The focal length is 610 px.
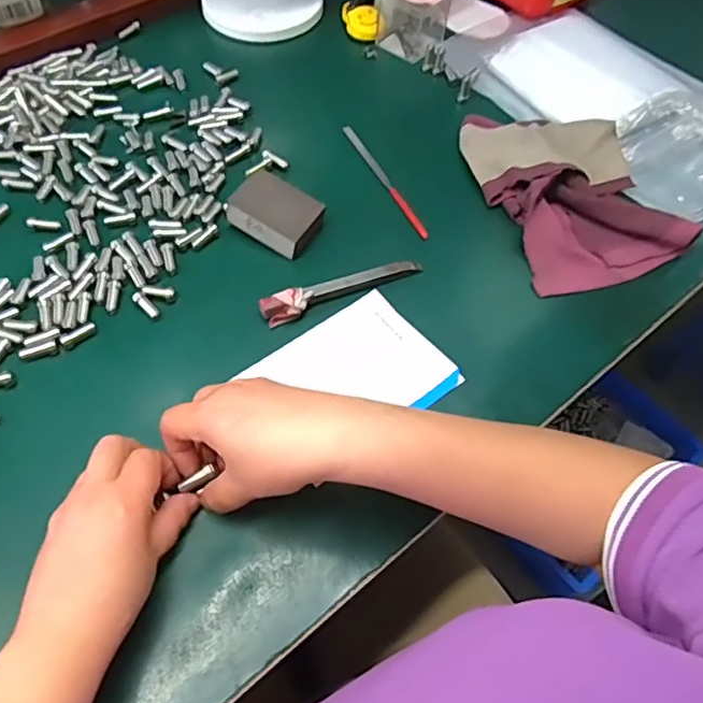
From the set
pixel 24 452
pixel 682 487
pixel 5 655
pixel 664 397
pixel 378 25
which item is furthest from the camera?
pixel 664 397

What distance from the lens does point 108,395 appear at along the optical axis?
444 millimetres

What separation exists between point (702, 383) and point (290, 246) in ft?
3.56

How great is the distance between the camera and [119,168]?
1.814 feet

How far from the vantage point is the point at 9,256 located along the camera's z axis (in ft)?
1.61

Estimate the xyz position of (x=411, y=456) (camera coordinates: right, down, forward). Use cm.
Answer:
(3.1, 5.7, 32.5)

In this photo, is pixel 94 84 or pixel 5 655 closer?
pixel 5 655

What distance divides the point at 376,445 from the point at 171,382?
205mm

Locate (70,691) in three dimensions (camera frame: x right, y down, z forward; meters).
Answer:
(-0.135, 0.164, 0.277)

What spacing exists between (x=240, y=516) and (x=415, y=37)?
0.58m

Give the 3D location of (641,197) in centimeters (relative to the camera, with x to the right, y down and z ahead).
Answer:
(26.2, -13.9, 57.6)

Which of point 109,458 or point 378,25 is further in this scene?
point 378,25

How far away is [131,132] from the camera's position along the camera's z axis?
22.96 inches

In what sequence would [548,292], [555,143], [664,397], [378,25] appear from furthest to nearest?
[664,397], [378,25], [555,143], [548,292]

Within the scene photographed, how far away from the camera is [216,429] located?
338 mm

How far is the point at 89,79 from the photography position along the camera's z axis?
61.9 centimetres

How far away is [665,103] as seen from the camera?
60.4 cm

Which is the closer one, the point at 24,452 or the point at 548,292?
the point at 24,452

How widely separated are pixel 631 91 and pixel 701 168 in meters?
0.10

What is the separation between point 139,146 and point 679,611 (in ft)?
1.82

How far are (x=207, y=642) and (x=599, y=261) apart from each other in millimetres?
416

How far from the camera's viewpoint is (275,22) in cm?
68.4

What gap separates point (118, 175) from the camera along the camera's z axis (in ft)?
1.79
